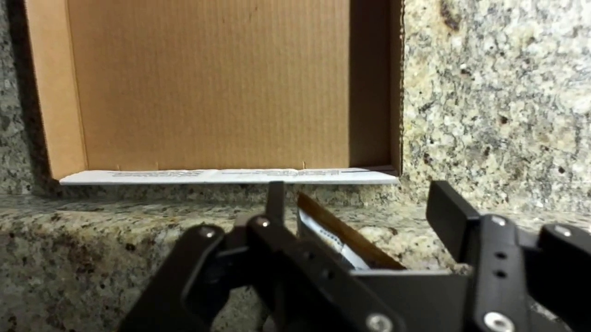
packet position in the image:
(333, 235)
